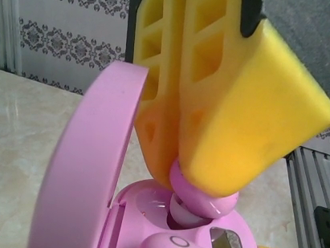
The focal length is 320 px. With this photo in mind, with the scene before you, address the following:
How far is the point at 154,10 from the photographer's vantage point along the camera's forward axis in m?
0.103

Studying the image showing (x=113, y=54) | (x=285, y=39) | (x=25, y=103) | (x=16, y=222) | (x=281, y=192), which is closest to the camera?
(x=285, y=39)

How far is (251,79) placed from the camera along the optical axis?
0.066 m

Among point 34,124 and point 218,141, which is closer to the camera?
point 218,141

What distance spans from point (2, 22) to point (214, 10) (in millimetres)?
801

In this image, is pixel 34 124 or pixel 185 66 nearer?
pixel 185 66

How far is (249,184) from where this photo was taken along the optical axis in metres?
0.577

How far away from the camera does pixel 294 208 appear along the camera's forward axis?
1.826 ft

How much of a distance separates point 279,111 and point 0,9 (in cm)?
81.5

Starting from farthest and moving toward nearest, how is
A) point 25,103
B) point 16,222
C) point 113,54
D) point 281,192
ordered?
1. point 113,54
2. point 25,103
3. point 281,192
4. point 16,222

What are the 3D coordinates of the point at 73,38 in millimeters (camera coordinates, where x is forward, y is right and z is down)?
(757, -211, -198)

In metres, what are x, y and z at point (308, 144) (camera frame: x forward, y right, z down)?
(0.730, 0.341, 0.047)

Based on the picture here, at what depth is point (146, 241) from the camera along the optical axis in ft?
0.214

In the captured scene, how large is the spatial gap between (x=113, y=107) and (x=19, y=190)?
17.99 inches

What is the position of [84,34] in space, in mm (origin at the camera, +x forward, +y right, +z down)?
(748, -183, -202)

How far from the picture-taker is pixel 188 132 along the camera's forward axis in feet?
0.249

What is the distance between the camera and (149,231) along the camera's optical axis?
0.252 ft

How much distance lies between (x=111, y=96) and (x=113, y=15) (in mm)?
693

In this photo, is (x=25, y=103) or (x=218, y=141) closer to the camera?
(x=218, y=141)

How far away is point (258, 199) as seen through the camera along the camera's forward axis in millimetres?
547

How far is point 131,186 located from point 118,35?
2.225 ft

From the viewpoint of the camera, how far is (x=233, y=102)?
68 millimetres

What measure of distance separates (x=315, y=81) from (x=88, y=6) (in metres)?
0.716
